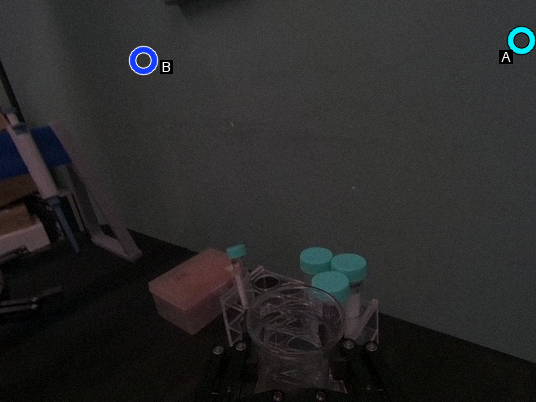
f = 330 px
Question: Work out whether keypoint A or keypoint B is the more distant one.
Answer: keypoint B

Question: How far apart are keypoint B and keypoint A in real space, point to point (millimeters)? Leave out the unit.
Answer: 895

